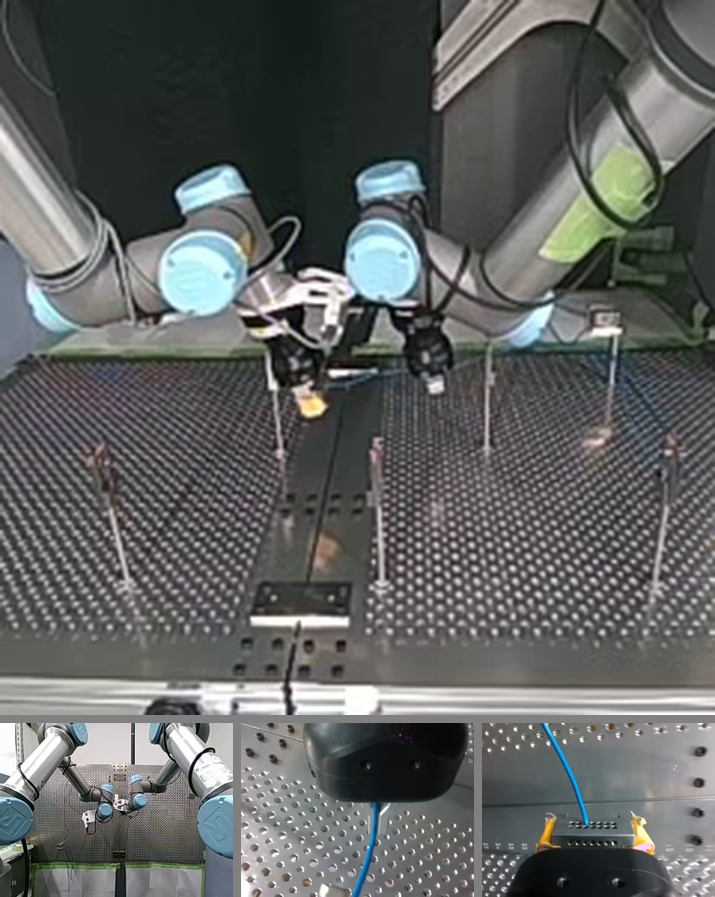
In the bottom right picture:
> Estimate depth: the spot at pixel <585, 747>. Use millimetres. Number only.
245
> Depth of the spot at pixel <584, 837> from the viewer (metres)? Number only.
0.112
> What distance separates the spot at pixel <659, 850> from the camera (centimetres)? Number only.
24.5
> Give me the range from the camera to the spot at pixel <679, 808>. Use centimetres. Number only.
23.3
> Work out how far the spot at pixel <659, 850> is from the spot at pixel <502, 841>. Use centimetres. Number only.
20.2
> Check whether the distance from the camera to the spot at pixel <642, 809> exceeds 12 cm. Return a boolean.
true
